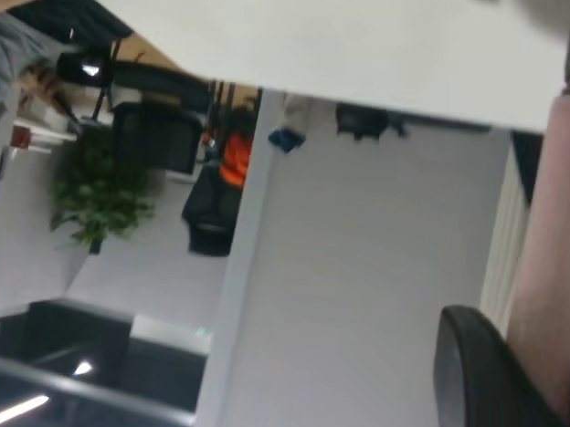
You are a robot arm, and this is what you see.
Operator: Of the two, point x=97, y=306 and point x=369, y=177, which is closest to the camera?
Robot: point x=369, y=177
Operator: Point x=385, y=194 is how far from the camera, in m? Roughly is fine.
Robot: 1.5 m
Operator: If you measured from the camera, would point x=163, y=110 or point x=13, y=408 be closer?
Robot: point x=163, y=110
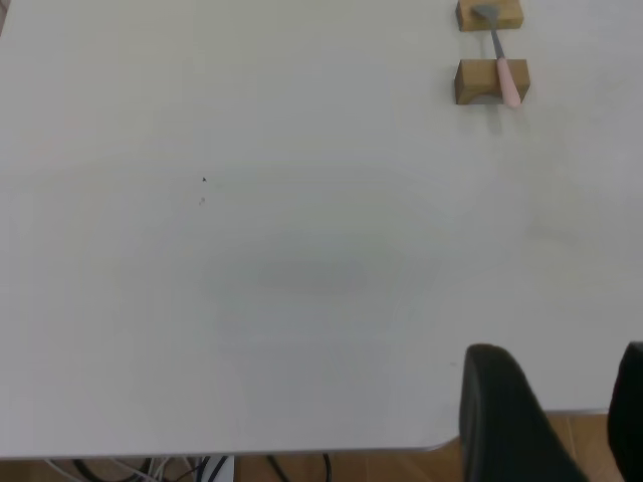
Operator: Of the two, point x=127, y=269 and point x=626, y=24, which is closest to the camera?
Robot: point x=127, y=269
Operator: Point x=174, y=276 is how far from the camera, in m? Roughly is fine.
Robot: 0.5 m
